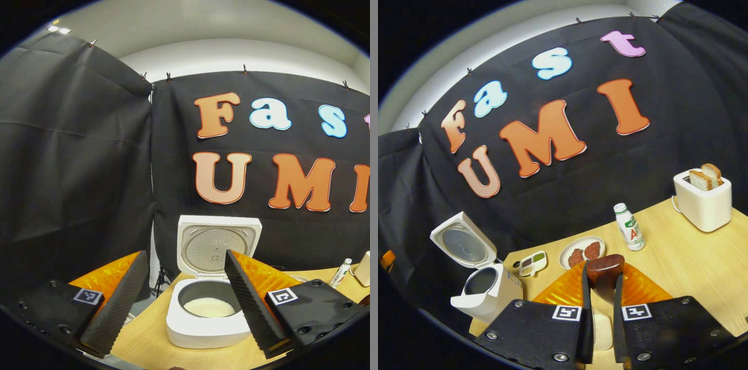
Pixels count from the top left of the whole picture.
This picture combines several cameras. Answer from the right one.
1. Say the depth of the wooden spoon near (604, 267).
Somewhere near 94 millimeters.
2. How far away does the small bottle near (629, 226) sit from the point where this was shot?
Somewhere near 446 millimeters.
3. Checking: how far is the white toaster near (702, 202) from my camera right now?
308 millimeters from the camera.
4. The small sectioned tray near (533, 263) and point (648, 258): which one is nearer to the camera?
Pretty sure it's point (648, 258).
